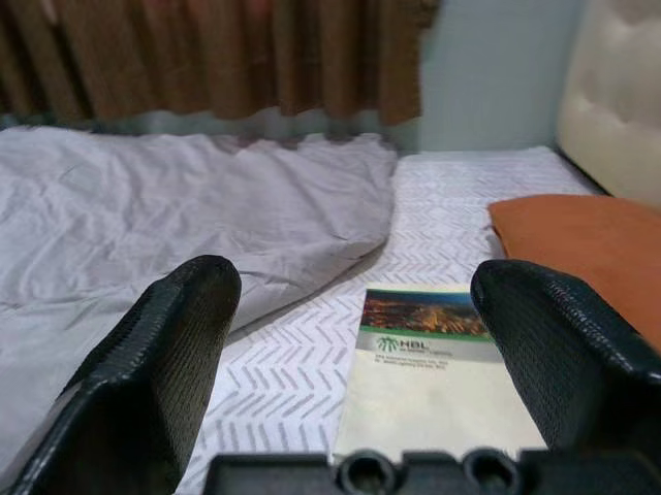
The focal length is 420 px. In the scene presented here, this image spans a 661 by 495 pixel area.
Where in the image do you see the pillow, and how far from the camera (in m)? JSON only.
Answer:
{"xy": [579, 241], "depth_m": 0.493}

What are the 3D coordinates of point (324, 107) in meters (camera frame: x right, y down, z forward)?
(-0.016, -0.345, 1.063)

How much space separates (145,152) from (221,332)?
1171mm

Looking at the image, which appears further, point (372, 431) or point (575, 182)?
point (575, 182)

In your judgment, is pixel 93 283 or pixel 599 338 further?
pixel 93 283

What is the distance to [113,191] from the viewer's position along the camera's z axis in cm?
93.8

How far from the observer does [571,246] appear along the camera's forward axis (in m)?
0.487

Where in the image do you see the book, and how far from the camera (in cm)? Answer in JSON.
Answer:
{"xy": [429, 360], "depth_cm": 48.6}

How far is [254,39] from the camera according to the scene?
3.326ft

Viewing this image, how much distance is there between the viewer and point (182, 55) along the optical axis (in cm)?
110.5

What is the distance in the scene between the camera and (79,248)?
739 millimetres

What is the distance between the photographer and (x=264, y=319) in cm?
55.9

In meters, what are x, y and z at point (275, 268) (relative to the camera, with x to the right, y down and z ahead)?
(-0.077, 0.034, 0.580)

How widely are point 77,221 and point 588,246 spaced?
0.867 meters

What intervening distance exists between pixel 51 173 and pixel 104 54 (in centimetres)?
35.8

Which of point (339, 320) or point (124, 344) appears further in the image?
point (339, 320)

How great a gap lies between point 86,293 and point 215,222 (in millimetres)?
269

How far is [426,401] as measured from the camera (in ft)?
1.435

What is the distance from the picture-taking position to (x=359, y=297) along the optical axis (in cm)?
59.9
